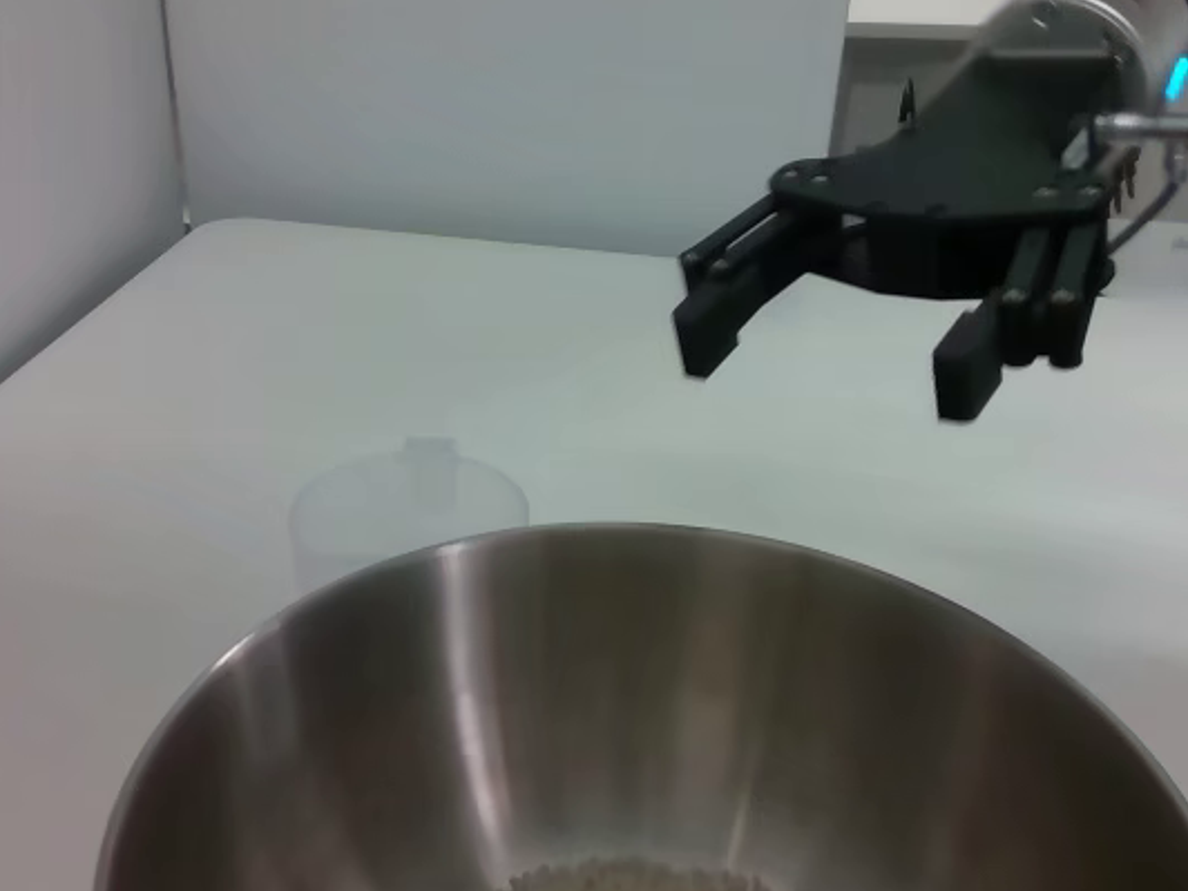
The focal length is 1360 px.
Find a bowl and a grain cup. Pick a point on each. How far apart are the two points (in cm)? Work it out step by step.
Bowl: pixel (682, 758), depth ≈ 37.8 cm
Grain cup: pixel (412, 514), depth ≈ 54.2 cm
Offset across the image ≈ 10.7 cm
Depth offset = 54.2 − 37.8 = 16.4 cm
Distance = √(offset across the image² + depth offset²) = √(10.7² + 16.4²) = 19.6 cm
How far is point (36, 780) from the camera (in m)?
0.410
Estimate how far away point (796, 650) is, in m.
0.366
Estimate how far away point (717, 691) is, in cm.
37.5
